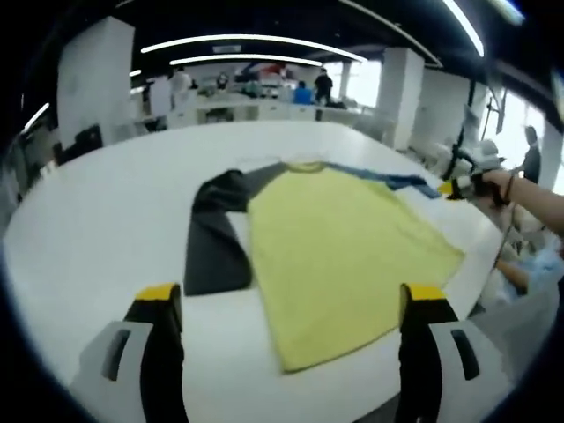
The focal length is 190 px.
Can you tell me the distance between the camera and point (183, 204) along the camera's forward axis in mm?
316

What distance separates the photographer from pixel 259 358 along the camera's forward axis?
0.135 m

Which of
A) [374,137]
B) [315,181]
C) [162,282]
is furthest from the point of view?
[374,137]

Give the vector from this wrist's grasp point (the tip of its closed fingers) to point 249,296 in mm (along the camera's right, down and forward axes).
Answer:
(-42, 52, 69)

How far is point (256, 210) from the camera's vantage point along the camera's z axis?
0.311 m

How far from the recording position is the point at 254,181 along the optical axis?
1.287 ft

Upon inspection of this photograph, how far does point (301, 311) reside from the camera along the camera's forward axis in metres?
0.181

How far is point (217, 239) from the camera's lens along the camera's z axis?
0.249m

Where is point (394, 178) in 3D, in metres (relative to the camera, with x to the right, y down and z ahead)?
(0.308, -0.083, 0.481)

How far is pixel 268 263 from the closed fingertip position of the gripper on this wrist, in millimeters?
112

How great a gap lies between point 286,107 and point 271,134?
1.768 m

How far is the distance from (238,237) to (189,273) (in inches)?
3.57

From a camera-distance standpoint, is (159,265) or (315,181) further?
(315,181)

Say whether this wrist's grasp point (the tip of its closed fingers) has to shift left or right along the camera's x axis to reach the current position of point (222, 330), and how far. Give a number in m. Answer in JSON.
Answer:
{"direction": "left", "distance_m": 0.066}

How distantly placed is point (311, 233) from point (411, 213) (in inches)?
9.75

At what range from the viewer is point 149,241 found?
0.765 ft

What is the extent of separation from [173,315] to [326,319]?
0.159m

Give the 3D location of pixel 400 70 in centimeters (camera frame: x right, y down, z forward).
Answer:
(258.3, -314.7, 288.1)

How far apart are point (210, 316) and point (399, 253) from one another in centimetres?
28.2

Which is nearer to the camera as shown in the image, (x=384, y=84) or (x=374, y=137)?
(x=374, y=137)

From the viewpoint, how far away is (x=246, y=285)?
0.204 m

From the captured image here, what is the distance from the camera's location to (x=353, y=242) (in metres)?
0.271

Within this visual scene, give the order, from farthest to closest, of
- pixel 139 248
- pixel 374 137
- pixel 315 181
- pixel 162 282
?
pixel 374 137 → pixel 315 181 → pixel 139 248 → pixel 162 282

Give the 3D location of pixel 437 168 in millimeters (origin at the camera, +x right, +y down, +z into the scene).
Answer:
(1842, -473, 1745)

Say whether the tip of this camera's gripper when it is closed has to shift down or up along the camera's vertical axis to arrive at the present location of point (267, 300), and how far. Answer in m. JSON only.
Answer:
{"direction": "down", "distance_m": 0.055}

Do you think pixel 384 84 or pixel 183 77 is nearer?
pixel 183 77

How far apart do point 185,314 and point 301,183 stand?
32.9 centimetres
